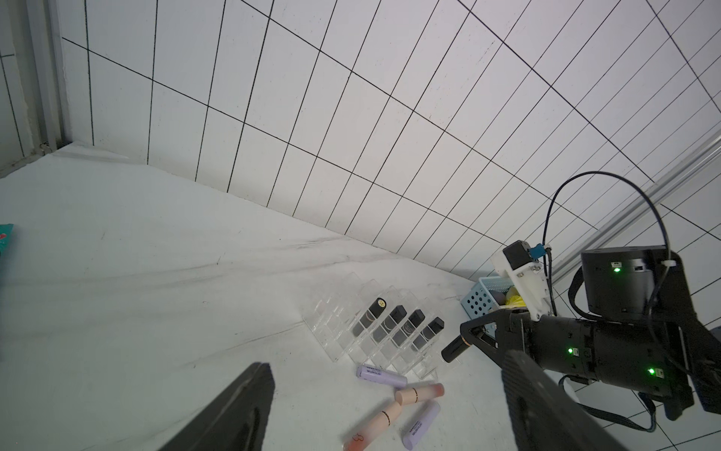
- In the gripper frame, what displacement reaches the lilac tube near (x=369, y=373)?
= 0.6 cm to the left, 26.1 cm down, 17.9 cm forward
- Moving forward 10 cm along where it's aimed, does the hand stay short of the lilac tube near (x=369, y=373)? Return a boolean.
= True
